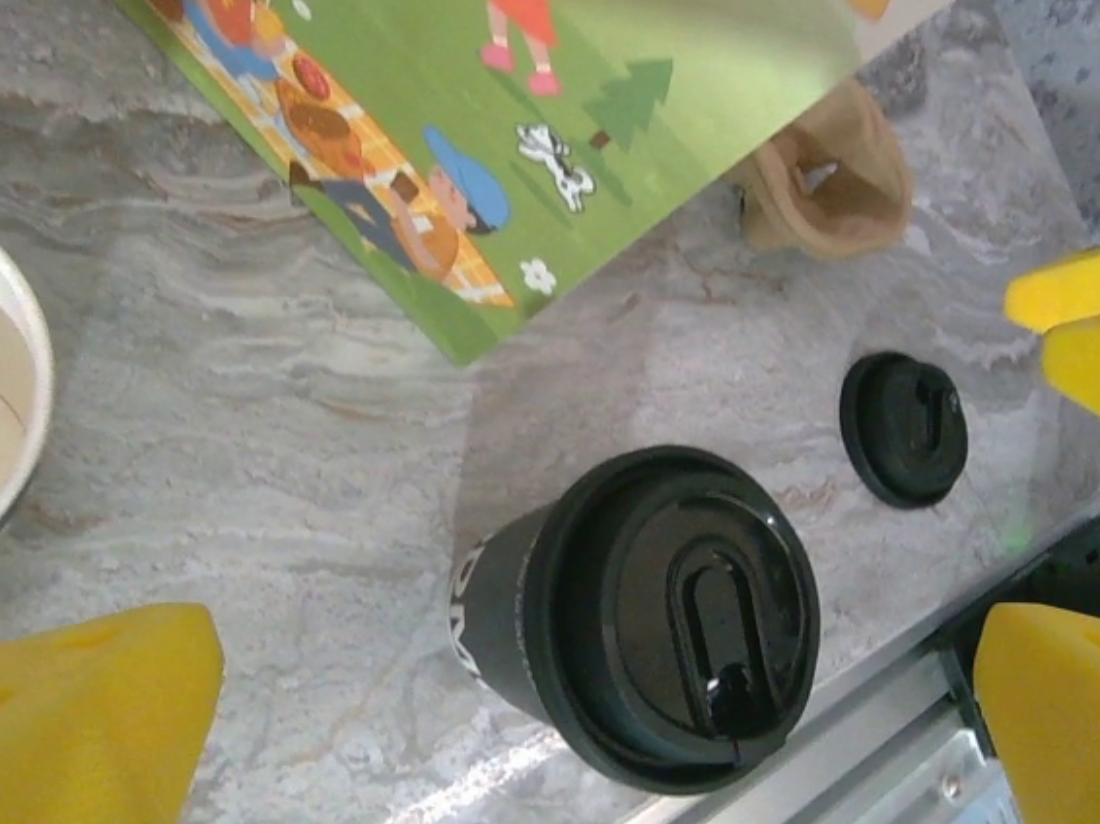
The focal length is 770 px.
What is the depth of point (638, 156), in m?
0.184
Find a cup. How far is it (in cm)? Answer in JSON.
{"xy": [640, 613], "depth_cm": 18.3}
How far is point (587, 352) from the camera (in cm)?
34.2
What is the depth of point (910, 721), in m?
0.381
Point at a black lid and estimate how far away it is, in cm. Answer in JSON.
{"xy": [902, 422], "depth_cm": 40.9}
